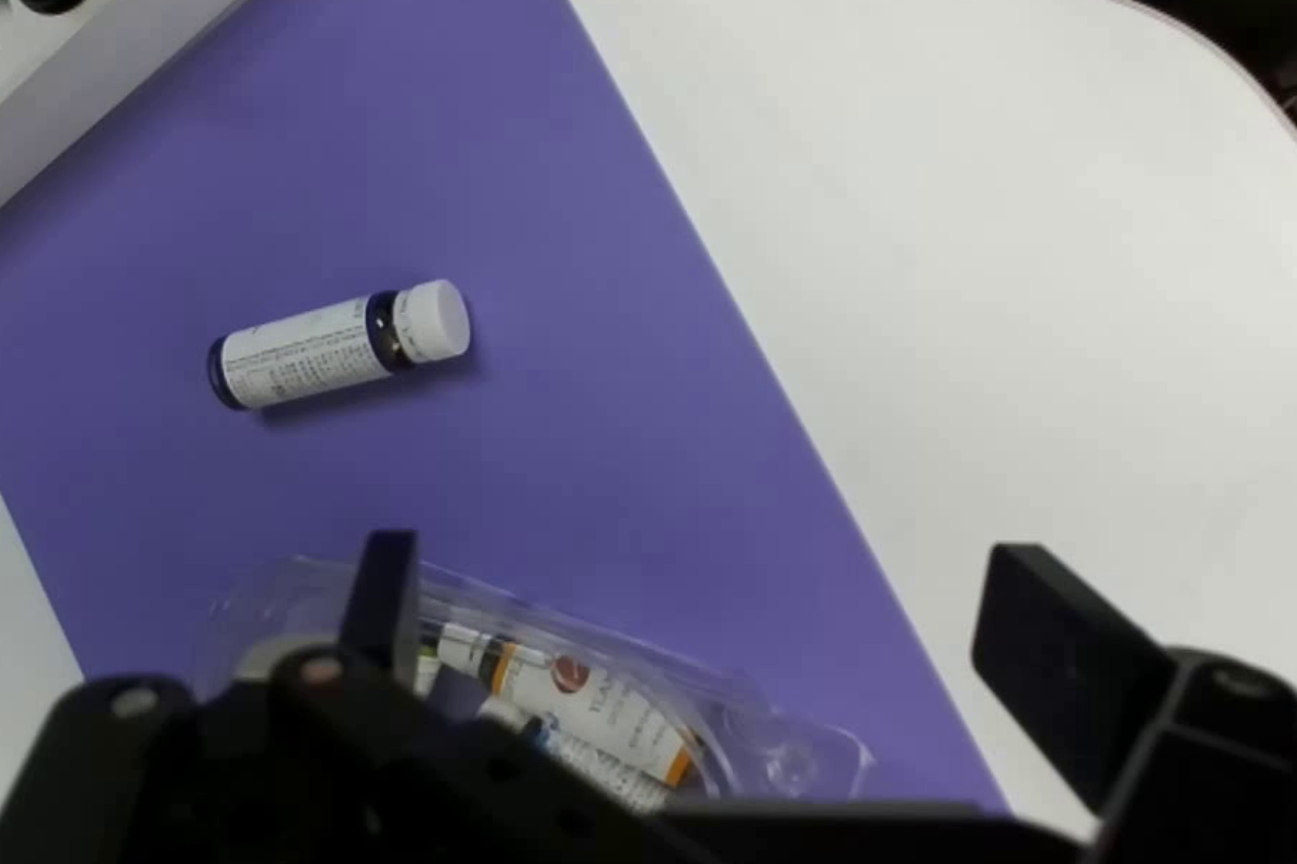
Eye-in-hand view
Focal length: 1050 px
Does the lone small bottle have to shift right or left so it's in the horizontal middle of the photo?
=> Right.
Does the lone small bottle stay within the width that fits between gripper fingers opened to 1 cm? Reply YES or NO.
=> NO.
